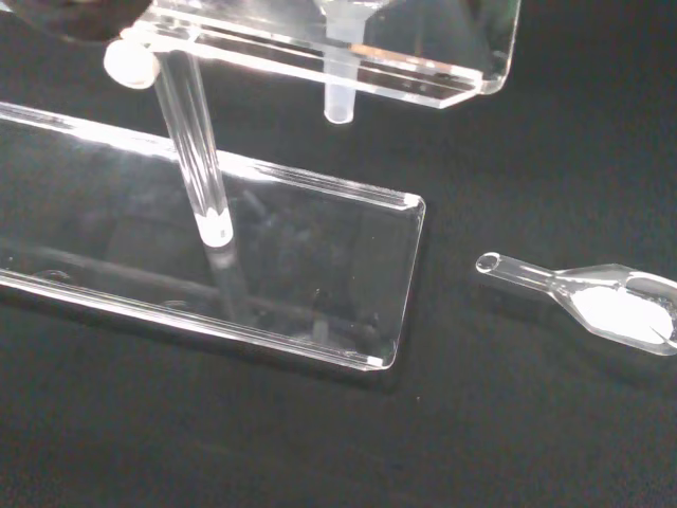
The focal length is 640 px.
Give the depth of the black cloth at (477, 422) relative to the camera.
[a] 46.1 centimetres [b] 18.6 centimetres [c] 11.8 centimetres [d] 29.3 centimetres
d
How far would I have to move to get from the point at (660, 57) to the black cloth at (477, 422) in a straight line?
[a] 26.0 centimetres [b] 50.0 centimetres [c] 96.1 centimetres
a
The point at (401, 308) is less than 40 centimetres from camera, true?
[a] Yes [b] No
a
